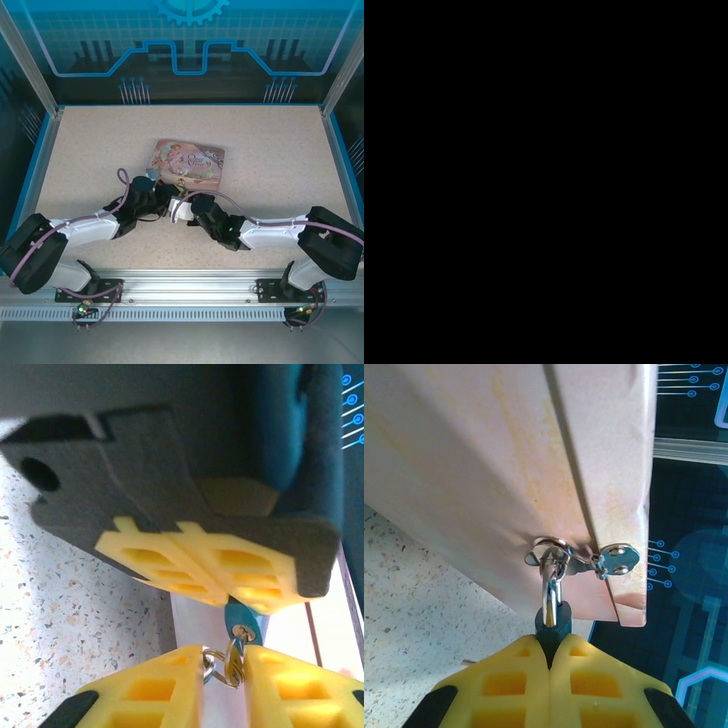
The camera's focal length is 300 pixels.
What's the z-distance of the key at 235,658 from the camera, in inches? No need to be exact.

Its depth is about 3 inches.

